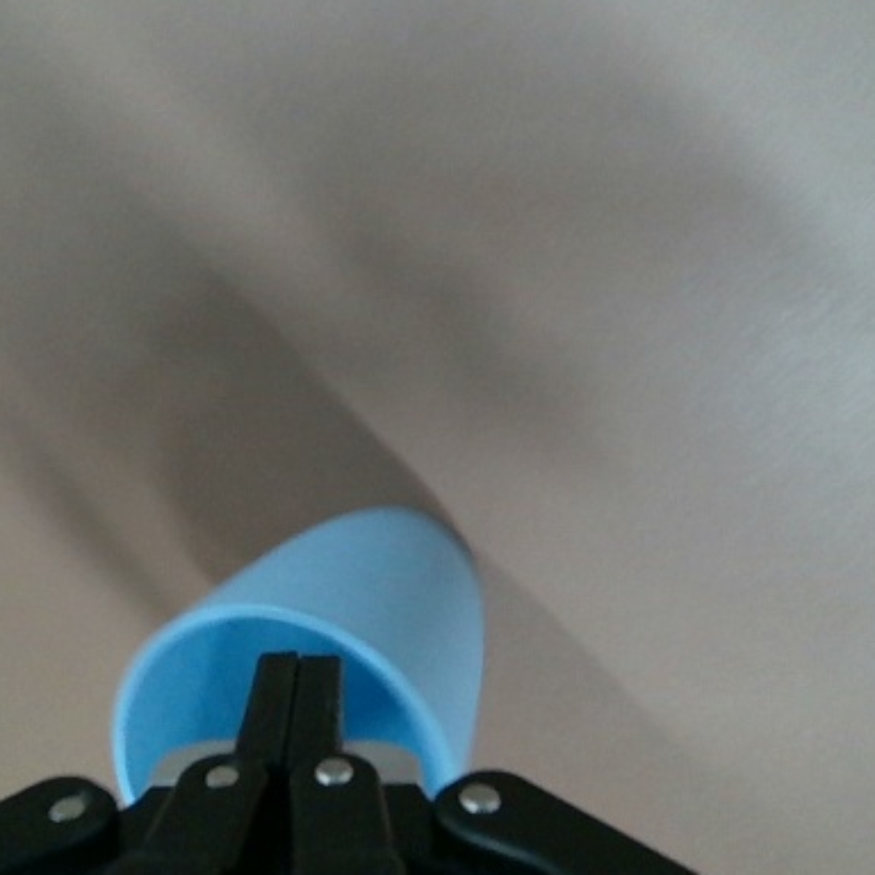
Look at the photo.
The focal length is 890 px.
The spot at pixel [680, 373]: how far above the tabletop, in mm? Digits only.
0
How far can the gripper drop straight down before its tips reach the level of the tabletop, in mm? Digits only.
115
